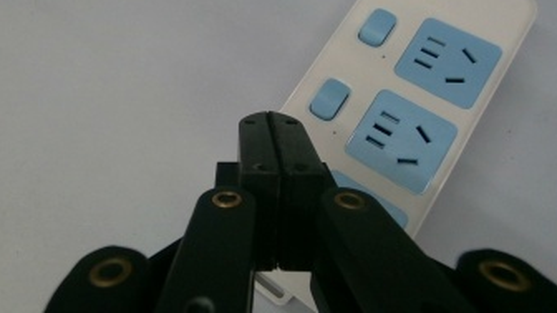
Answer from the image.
**One statement says the blue switch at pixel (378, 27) is right of the image centre; another says it is left. Which should be accepted, the second or the first? Return JSON.**
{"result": "the first"}

**Which vertical rule-of-thirds line is the power strip nearer to: left or right? Return JSON.**
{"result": "right"}

